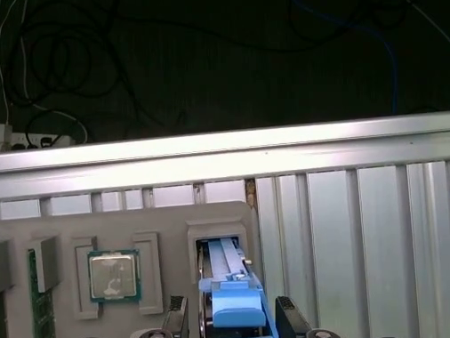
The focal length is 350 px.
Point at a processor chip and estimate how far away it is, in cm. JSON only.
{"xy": [113, 272], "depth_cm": 25.2}
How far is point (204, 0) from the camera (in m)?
1.092
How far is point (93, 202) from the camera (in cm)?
27.3
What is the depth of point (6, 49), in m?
1.099
